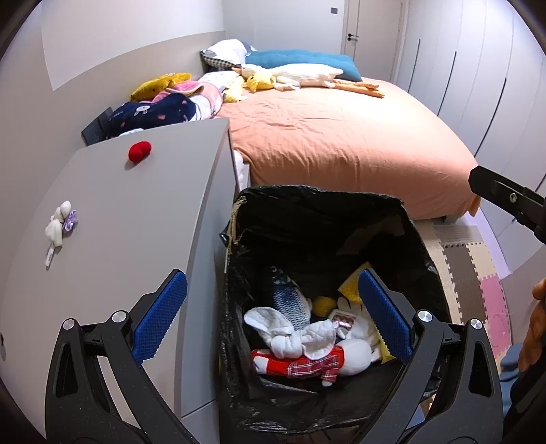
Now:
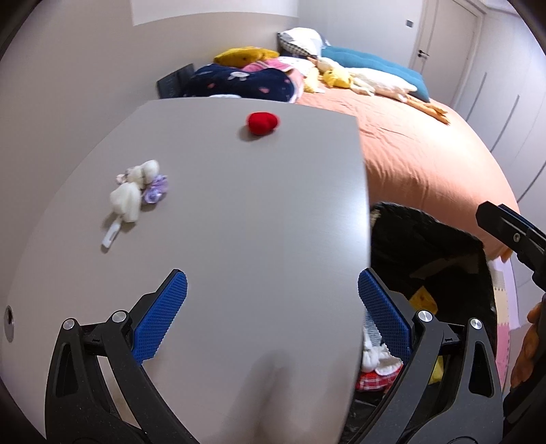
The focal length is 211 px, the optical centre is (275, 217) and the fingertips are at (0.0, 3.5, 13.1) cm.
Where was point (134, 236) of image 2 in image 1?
[61, 255]
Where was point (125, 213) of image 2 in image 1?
[54, 241]
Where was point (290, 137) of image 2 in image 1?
[162, 157]
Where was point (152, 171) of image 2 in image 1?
[65, 209]
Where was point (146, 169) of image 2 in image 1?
[62, 208]
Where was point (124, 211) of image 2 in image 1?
[53, 239]
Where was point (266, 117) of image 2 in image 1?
[140, 146]
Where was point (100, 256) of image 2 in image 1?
[45, 273]
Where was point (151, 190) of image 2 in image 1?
[67, 222]
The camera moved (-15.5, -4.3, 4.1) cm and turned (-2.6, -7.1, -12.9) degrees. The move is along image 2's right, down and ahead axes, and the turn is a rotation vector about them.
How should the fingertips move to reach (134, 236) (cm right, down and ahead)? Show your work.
In image 1: (61, 255)
Lens distortion: too large to triangulate
Depth by eye ≈ 18.8 cm
Right of the camera ≈ -15.0 cm
Down from the camera ≈ 2.0 cm
From the fingertips = (right, down, depth) − fingertips = (-15.0, 2.0, 18.8) − (0.0, 3.5, 13.1) = (-15.0, -1.5, 5.7) cm
Between the fingers? no
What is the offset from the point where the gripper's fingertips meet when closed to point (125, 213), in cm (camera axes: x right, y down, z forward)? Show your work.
In image 1: (54, 241)
Lens distortion: too large to triangulate
Depth by eye ≈ 18.4 cm
Right of the camera ≈ -16.0 cm
Down from the camera ≈ -0.4 cm
From the fingertips = (right, down, depth) − fingertips = (-16.0, -0.4, 18.4) − (0.0, 3.5, 13.1) = (-16.0, -3.9, 5.3) cm
Between the fingers? no
